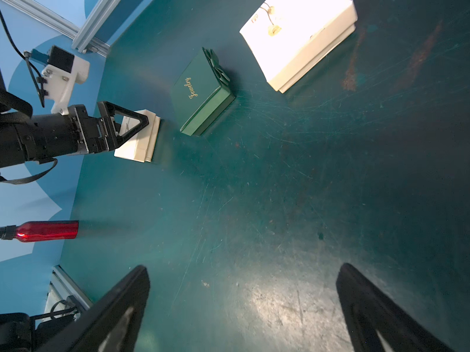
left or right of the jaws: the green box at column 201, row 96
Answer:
Should be left.
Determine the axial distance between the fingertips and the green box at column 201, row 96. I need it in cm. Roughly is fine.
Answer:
That'd be 21 centimeters.
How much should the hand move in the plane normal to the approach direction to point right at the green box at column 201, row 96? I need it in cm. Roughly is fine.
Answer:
It's 5 centimeters left and 5 centimeters up.
